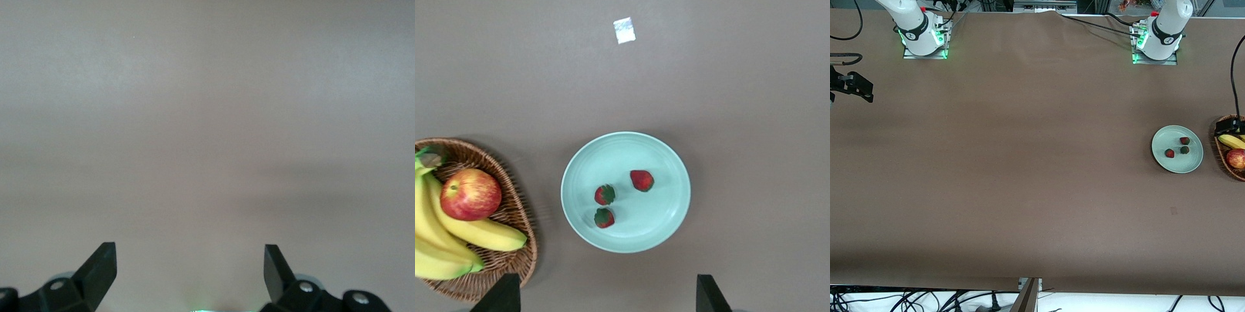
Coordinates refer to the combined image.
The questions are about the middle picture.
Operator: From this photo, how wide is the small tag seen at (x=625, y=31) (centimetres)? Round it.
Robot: 3 centimetres
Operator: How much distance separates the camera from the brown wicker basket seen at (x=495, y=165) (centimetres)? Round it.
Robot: 43 centimetres
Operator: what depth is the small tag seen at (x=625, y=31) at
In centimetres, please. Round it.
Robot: 41 centimetres
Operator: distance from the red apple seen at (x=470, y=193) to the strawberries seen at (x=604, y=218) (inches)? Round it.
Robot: 7 inches
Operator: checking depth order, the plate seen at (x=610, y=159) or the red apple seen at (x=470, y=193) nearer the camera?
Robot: the red apple
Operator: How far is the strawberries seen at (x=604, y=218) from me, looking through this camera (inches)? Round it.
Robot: 18 inches
